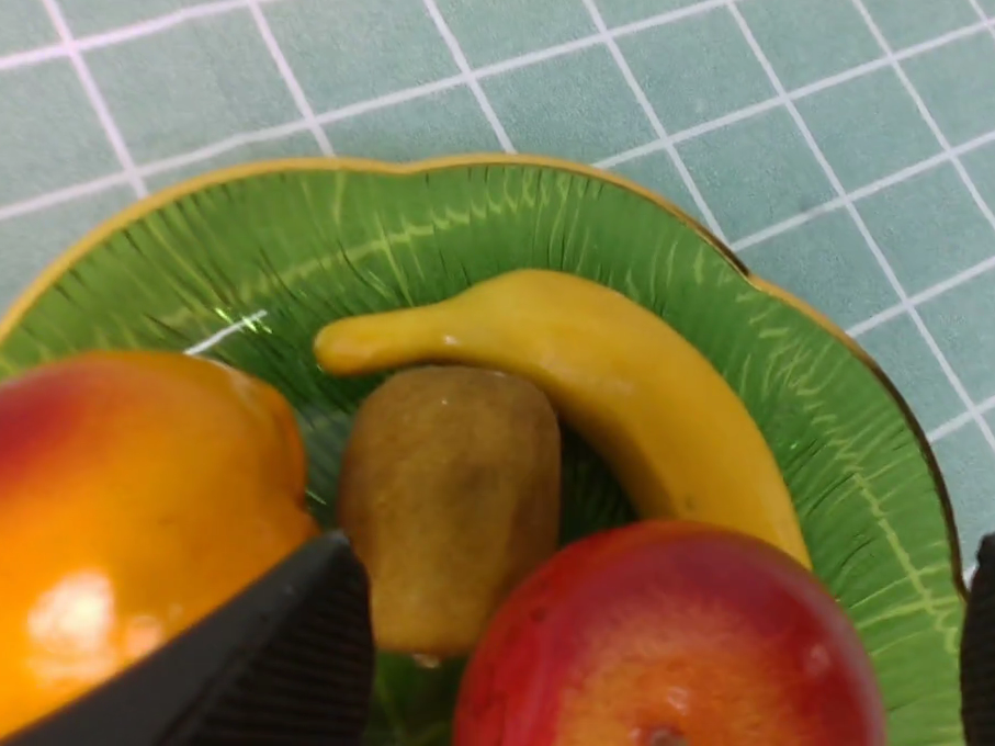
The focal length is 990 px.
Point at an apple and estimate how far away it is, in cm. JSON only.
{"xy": [668, 637], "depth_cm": 16.3}
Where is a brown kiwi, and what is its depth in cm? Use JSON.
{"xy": [449, 495], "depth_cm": 20.6}
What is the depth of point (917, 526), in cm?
25.7
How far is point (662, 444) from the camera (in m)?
0.239
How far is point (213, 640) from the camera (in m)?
0.090
